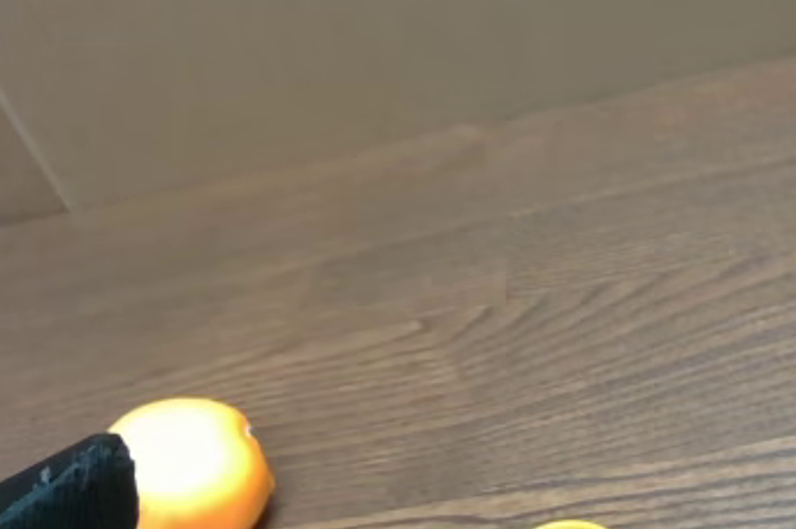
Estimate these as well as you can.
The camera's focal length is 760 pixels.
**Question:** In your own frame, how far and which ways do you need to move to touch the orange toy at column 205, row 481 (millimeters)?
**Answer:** left 113, down 143, forward 135

